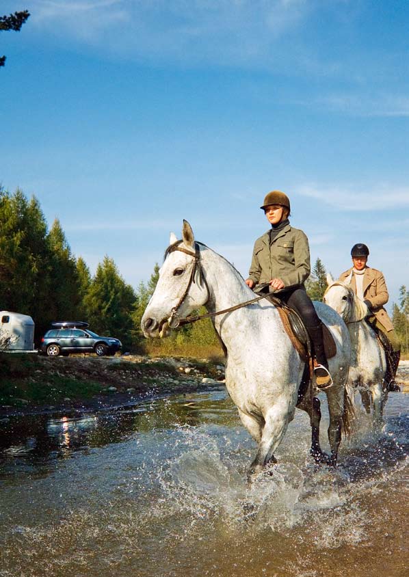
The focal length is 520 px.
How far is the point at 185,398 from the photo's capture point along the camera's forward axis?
634 inches

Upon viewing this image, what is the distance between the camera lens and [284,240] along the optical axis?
5.93 metres

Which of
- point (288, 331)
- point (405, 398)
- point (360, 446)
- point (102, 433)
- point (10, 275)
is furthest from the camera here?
point (10, 275)

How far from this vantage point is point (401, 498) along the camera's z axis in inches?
206

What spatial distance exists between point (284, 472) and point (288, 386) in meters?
0.82

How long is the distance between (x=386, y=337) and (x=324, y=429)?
2221 mm

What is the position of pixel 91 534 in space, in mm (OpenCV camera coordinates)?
(-951, 2065, 4398)

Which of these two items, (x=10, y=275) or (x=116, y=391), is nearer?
(x=116, y=391)

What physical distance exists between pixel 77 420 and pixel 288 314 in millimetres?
7489

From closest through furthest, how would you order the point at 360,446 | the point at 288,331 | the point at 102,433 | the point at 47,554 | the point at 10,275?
the point at 47,554 < the point at 288,331 < the point at 360,446 < the point at 102,433 < the point at 10,275

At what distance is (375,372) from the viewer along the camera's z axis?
799 centimetres

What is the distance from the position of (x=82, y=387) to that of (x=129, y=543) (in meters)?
11.9

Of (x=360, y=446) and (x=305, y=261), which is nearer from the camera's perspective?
(x=305, y=261)

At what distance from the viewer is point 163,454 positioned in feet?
25.0

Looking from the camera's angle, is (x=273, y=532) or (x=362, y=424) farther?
(x=362, y=424)

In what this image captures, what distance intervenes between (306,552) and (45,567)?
1901 mm

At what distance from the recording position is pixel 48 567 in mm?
3740

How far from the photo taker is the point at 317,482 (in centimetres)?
571

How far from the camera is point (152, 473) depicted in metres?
6.50

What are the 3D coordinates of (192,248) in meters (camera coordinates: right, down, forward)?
(-0.11, -0.38, 4.98)

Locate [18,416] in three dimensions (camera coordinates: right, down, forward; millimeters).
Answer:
(-4193, 2885, 11781)

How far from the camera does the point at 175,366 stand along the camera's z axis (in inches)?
987

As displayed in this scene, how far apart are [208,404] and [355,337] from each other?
7.18 m
